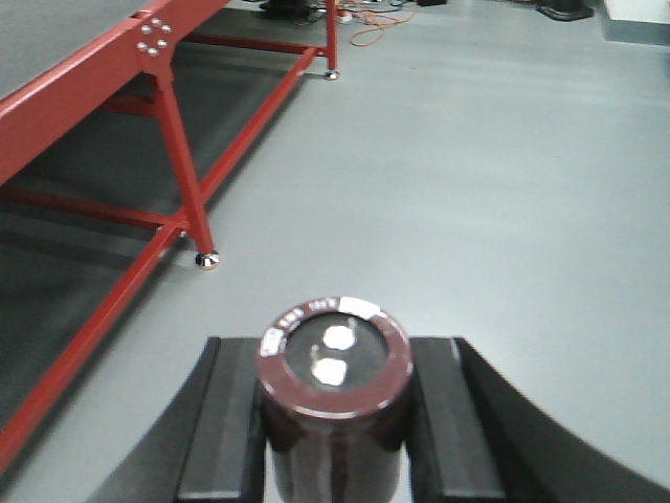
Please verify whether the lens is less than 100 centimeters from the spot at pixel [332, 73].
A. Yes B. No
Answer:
B.
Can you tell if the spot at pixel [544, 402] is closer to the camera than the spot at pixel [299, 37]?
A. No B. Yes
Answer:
B.
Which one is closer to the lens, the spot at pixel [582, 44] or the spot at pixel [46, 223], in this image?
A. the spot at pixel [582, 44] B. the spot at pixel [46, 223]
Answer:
B.
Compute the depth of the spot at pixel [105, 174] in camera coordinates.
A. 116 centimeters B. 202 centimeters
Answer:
B.
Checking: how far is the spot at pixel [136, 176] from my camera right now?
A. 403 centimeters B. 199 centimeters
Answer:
B.
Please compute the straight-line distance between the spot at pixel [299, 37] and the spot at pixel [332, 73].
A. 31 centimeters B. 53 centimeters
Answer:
B.
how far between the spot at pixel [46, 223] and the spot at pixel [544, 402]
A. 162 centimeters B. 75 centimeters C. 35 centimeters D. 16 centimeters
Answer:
A.
